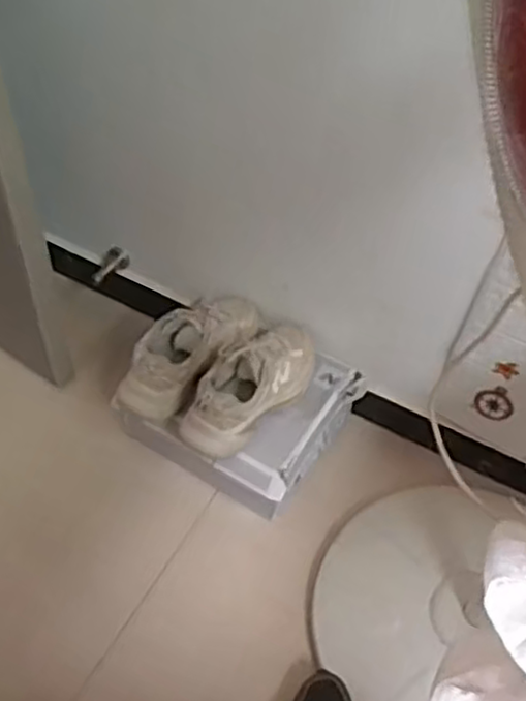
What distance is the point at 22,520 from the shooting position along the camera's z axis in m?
1.222

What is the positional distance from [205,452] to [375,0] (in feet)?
2.827

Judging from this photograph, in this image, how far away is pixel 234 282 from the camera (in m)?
1.514

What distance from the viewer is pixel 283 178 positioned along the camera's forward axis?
1464 millimetres

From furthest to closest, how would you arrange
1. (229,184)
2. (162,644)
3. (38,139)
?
(229,184) > (38,139) > (162,644)

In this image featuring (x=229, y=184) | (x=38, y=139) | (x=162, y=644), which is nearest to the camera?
(x=162, y=644)

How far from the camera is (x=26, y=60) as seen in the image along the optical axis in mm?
1095

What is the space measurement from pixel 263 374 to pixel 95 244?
0.449 m

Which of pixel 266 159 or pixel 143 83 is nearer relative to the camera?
pixel 143 83

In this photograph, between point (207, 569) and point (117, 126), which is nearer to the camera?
point (207, 569)

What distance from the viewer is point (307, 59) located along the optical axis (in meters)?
1.393

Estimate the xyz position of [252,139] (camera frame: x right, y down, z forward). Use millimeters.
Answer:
(-20, -387, 1422)

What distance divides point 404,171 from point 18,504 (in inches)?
37.20

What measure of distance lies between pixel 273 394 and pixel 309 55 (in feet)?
2.178

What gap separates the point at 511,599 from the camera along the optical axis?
27.8 cm

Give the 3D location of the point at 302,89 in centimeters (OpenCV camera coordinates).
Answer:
(7.1, -47.4, 141.8)

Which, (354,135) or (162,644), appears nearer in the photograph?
(162,644)

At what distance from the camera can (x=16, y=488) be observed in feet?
3.932

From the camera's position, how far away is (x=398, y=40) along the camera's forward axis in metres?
1.412

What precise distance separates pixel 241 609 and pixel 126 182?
727 millimetres

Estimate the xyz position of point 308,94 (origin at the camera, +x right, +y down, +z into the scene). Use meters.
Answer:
(0.083, -0.467, 1.426)

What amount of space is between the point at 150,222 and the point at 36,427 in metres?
0.423

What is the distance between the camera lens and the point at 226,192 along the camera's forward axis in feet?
4.706
